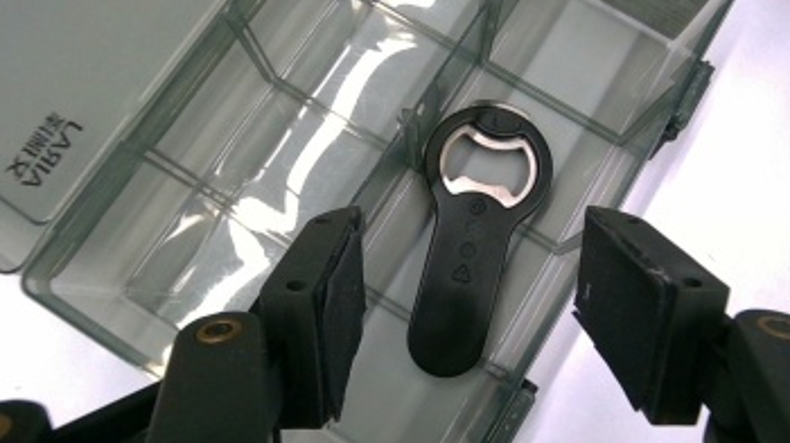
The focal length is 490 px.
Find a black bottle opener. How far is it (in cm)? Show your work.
Pixel: (479, 211)
Endpoints: (470, 367), (493, 104)
Size in pixels = √((493 − 470)² + (367 − 104)²) = 264 px
Physical size ≈ 9.4 cm
Depth = focal length × physical size / size in pixels = 490 × 9.4 / 264 = 17.4 cm
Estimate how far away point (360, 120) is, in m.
0.184
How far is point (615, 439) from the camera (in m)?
0.169
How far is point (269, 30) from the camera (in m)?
0.178
